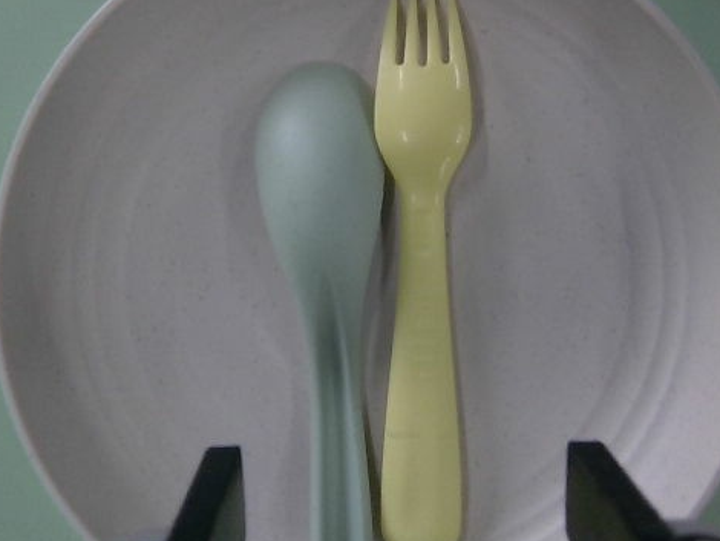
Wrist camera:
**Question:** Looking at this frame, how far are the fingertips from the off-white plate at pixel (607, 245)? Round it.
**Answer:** around 9 centimeters

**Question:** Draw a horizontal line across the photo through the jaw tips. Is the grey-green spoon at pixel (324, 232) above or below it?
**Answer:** above

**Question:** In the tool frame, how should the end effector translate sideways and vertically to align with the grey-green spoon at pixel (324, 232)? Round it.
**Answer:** left: 2 centimeters, up: 5 centimeters

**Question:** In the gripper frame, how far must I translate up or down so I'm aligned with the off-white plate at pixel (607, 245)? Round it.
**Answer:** up: 5 centimeters

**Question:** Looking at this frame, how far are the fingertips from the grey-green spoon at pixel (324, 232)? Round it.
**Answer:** around 7 centimeters

